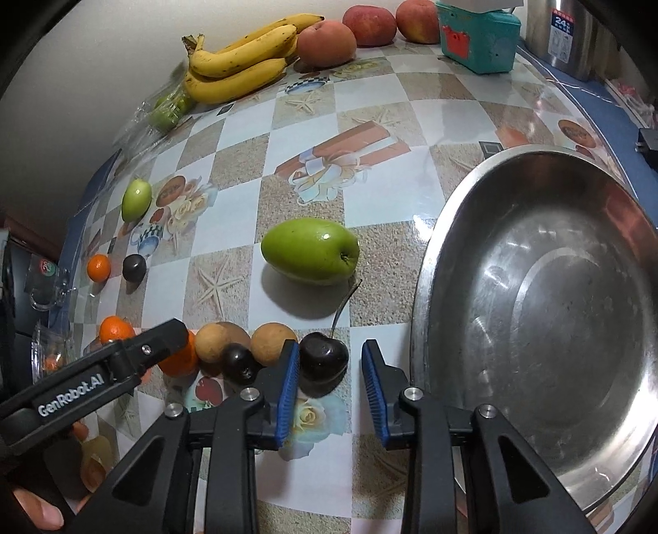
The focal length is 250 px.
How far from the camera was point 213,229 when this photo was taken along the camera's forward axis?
0.636ft

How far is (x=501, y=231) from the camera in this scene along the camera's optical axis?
0.409ft

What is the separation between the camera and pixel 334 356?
4.83 inches

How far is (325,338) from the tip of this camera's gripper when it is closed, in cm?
0.8

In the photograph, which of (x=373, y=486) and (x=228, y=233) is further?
(x=228, y=233)

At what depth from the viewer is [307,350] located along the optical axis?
0.414 feet

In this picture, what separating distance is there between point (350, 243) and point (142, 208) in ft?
0.87

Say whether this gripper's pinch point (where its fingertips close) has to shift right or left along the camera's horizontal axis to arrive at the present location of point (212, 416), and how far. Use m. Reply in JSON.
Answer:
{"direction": "left", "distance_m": 0.039}

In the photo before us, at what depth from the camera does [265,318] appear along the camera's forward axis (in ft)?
0.52

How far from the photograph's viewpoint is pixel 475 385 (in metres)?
0.11

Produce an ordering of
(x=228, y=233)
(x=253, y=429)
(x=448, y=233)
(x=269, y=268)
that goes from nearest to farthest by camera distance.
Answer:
1. (x=253, y=429)
2. (x=448, y=233)
3. (x=269, y=268)
4. (x=228, y=233)

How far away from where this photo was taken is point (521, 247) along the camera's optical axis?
12.1cm

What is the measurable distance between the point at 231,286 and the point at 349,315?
88 millimetres

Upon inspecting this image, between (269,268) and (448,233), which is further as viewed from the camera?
(269,268)

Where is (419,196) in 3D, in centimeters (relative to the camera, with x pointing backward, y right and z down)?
(-15.0, 6.0, -5.6)

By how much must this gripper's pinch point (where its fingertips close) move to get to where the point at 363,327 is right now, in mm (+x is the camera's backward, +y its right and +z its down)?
(-10, 19, -12)

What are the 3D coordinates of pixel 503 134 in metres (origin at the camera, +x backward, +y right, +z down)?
(-0.140, 0.143, -0.120)

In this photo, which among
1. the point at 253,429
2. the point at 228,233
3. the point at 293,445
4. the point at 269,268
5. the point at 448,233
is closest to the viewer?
the point at 253,429

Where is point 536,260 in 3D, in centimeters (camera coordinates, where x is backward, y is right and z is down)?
(-11.6, 12.9, -1.4)

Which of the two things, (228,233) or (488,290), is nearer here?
(488,290)

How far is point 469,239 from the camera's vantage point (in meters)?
0.12

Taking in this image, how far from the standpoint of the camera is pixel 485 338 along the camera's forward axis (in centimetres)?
11.6

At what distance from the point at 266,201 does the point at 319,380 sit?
5.36 inches

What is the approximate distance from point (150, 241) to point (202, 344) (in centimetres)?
16.5

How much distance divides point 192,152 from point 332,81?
0.607ft

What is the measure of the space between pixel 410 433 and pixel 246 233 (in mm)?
168

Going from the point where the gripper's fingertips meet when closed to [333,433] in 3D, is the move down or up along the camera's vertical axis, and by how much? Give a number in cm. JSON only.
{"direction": "down", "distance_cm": 4.9}
